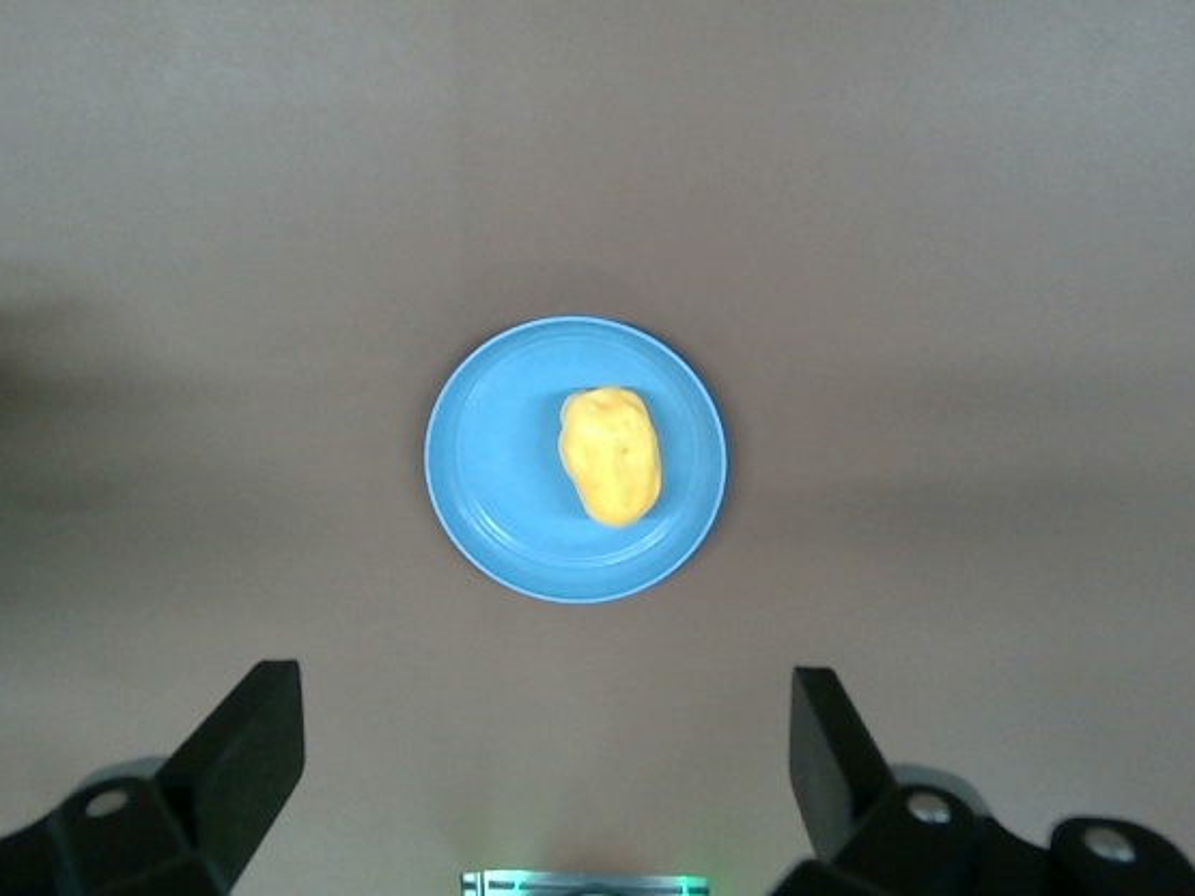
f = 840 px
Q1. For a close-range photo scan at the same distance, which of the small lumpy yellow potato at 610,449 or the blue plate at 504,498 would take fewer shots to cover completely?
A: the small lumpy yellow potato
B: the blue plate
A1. A

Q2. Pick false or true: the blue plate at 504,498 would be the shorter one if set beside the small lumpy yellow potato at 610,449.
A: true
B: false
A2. B

